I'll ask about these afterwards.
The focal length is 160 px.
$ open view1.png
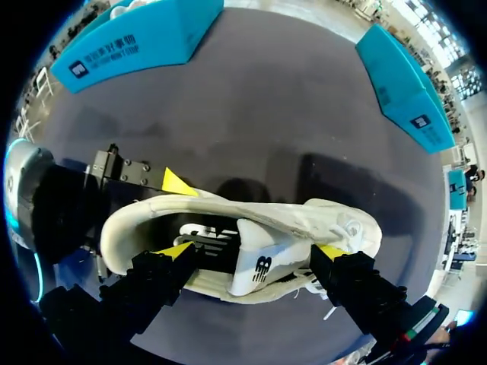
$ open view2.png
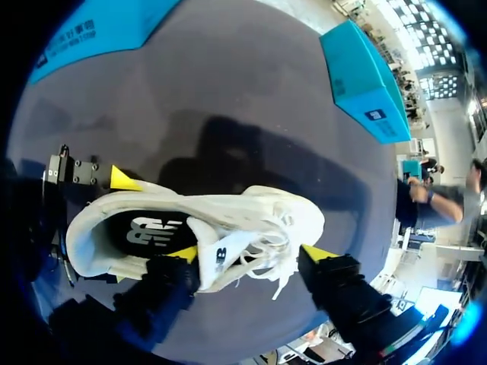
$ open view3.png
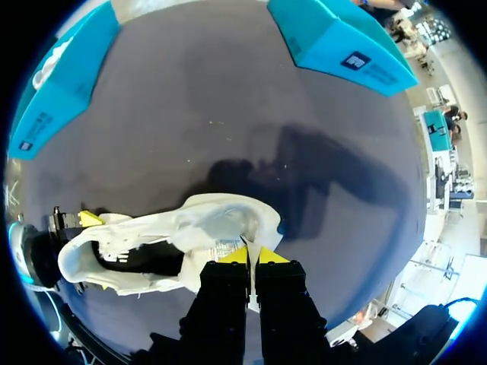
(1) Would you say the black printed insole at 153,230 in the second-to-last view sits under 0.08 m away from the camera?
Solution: nope
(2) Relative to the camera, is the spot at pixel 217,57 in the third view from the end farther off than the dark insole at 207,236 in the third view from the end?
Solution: yep
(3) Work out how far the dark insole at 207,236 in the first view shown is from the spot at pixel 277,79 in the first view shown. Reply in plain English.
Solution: 0.245 m or so.
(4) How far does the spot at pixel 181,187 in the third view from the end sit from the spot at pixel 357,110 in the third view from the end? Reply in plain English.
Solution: Approximately 0.319 m.
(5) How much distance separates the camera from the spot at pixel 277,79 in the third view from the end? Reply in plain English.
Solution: 0.213 m or so.
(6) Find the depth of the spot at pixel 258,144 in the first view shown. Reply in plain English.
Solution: About 0.197 m from the camera.
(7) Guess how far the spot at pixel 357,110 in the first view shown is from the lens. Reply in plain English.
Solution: Looks like 0.236 m.
